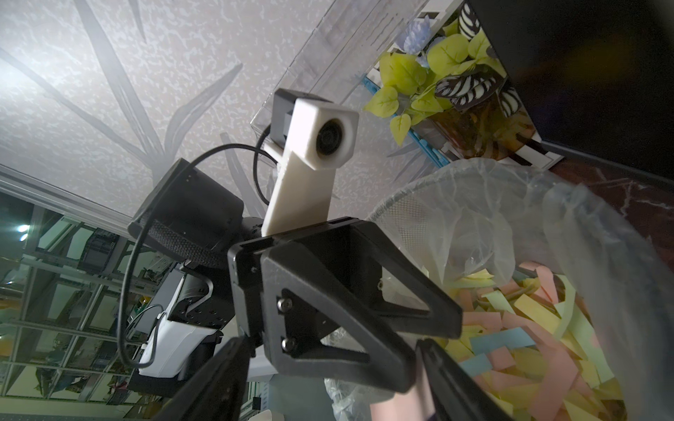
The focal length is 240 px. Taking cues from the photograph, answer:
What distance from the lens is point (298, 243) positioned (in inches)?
5.05

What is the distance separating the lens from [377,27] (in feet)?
1.293

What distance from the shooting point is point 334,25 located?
16.17 inches

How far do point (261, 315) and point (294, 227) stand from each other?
0.054 m

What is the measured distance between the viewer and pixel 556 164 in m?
0.398

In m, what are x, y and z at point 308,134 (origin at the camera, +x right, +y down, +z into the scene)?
(-0.011, -0.038, 0.125)

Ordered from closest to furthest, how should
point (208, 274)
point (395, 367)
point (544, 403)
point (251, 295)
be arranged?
point (395, 367) < point (251, 295) < point (208, 274) < point (544, 403)

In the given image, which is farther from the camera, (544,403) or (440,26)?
(440,26)

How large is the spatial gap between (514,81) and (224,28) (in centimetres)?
42.6

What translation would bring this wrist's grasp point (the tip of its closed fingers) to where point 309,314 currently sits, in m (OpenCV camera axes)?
(-0.011, 0.000, 0.031)

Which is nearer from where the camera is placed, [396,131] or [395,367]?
[395,367]

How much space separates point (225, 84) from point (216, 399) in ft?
1.605

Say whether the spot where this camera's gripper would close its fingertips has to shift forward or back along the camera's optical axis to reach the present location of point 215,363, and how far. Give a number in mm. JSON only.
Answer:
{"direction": "back", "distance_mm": 18}

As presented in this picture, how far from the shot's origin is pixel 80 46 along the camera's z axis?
1.250 feet

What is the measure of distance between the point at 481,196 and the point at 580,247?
0.075 metres

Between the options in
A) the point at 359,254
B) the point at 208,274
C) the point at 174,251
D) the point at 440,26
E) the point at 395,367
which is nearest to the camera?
the point at 395,367

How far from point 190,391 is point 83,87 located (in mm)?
581

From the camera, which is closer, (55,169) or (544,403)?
(544,403)

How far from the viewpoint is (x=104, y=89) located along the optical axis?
1.373 feet

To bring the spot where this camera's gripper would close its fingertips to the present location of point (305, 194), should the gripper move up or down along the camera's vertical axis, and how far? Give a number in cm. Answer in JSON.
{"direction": "up", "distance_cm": 6.1}

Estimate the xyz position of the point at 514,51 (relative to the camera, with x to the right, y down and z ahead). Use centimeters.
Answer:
(13.2, -10.7, 16.9)

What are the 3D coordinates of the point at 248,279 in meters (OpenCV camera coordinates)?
(-0.046, 0.035, 0.133)

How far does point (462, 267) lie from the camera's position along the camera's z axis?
32.1cm

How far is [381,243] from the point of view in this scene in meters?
0.147

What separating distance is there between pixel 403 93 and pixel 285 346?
1.273ft

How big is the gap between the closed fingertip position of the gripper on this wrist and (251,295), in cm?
6.0

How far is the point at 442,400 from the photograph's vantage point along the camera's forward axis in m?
0.074
